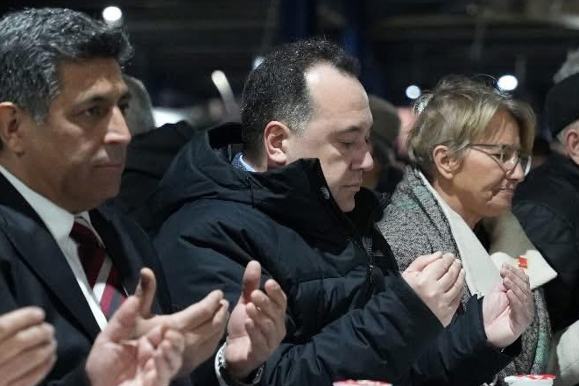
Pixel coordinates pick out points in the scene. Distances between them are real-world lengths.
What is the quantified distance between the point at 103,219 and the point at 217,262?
0.40 m

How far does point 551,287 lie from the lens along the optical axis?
218 inches

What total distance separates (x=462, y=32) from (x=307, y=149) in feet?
68.8

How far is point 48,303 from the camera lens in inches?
136

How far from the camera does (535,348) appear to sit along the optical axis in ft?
16.4

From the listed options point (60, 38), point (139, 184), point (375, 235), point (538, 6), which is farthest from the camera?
point (538, 6)

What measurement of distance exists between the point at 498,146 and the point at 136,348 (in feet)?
7.40

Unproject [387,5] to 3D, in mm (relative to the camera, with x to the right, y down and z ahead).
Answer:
(1337, -2548, 20693)

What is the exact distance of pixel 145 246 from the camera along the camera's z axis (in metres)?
3.93

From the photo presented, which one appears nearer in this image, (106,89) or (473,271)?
(106,89)

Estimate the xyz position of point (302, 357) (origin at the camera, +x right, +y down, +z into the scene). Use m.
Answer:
(0.03, 0.42, 3.86)

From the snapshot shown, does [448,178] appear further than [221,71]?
No

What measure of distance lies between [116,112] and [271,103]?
0.86m

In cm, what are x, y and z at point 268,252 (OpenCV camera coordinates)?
(-6, 16, 414)

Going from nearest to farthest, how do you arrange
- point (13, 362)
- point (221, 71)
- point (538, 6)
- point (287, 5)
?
point (13, 362) → point (287, 5) → point (538, 6) → point (221, 71)

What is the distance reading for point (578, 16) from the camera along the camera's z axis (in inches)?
758

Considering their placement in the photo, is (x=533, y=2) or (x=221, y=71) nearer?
(x=533, y=2)

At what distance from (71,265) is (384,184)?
4054 millimetres

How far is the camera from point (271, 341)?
359 centimetres

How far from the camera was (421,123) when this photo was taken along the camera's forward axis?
516cm

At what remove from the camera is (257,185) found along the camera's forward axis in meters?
4.25

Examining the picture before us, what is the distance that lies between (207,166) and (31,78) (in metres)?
0.80

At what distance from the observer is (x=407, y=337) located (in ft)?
12.5
